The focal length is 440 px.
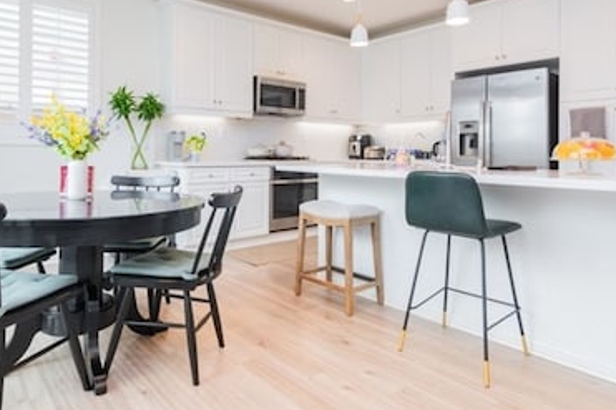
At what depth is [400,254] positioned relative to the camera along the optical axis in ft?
10.2

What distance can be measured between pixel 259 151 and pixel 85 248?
11.2ft

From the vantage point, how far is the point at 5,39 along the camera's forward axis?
3643 millimetres

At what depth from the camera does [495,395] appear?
2.10 meters

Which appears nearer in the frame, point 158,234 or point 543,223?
point 158,234

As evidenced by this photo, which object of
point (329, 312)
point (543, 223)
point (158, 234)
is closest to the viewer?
point (158, 234)

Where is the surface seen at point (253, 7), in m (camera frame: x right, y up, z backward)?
(-0.69, 2.50, -5.29)

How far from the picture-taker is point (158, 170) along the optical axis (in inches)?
182

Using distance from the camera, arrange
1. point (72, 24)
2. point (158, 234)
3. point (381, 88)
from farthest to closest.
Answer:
point (381, 88)
point (72, 24)
point (158, 234)

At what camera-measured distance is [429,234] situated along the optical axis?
292cm

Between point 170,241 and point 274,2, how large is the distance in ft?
11.3

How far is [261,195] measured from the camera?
5009 mm

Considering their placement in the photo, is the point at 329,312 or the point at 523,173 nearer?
the point at 523,173

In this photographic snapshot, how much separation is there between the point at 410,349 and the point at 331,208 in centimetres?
102

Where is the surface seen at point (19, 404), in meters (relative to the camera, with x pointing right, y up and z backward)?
(-1.21, -0.82, -1.95)

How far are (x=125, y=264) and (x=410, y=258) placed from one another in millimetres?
1787

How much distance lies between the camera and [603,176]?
6.90 feet

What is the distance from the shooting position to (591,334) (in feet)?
7.54

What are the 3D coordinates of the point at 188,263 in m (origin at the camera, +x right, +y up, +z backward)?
(-0.60, -0.28, -2.26)

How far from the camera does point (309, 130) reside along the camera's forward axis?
6.25 metres

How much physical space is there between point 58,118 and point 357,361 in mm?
2012

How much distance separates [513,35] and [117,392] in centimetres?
452

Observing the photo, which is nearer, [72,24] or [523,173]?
[523,173]
